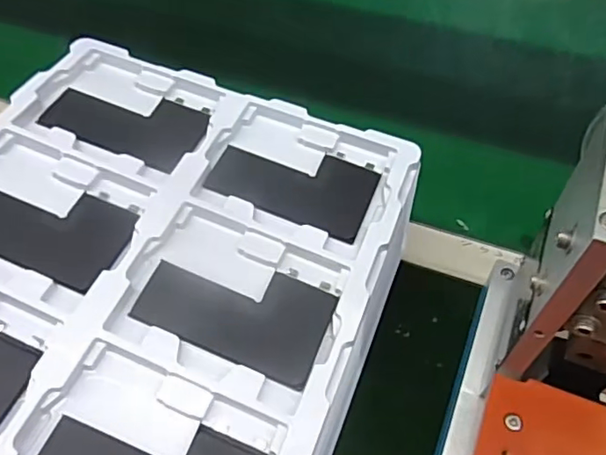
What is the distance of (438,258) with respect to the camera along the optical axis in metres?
0.480

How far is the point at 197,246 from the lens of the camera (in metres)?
0.354

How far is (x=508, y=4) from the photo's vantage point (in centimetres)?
64.5

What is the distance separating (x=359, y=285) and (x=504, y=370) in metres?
0.094

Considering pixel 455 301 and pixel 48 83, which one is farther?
pixel 455 301

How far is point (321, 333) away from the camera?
33.4 cm

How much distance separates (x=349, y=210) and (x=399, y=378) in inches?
5.38

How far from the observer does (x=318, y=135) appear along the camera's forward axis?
409mm

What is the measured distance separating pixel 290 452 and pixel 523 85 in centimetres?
48.0

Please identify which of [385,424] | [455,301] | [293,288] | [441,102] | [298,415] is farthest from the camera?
[441,102]

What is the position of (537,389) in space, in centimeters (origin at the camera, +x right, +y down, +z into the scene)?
(12.6, 8.7, 30.5)

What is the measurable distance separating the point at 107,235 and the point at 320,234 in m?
0.134

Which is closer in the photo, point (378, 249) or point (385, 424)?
point (378, 249)

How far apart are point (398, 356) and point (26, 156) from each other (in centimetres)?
30.1

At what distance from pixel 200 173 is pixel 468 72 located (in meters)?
0.368

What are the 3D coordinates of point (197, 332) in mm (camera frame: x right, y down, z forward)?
(-60, 60, 324)

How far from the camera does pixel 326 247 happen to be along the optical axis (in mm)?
362

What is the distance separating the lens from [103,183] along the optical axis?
1.227 ft

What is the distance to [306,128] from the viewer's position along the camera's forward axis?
41.4 cm

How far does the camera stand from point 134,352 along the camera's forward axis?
12.20 inches

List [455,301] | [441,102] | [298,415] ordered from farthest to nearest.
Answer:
[441,102], [455,301], [298,415]

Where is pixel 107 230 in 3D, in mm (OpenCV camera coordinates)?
(-123, 2, 356)

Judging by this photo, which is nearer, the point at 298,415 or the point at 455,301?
the point at 298,415
